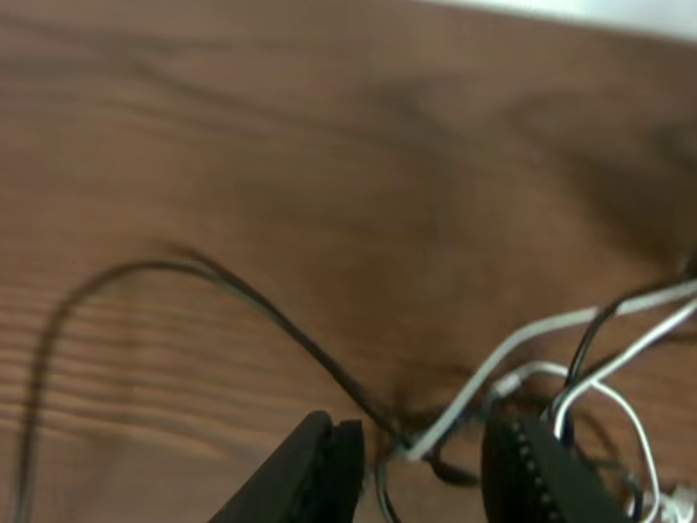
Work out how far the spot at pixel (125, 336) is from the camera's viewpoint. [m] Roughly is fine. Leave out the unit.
0.36
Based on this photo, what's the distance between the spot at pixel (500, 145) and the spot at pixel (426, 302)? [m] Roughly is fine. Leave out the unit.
0.13
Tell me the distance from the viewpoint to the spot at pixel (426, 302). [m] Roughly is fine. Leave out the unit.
0.36
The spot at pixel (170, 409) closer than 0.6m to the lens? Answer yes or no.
Yes
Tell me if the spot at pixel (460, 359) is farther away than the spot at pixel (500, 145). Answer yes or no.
No
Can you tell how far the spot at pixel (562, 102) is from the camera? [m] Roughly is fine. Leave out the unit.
0.42
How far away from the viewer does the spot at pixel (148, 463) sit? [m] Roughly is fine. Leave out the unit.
0.33
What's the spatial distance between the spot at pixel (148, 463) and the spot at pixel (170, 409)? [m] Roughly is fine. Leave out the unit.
0.03
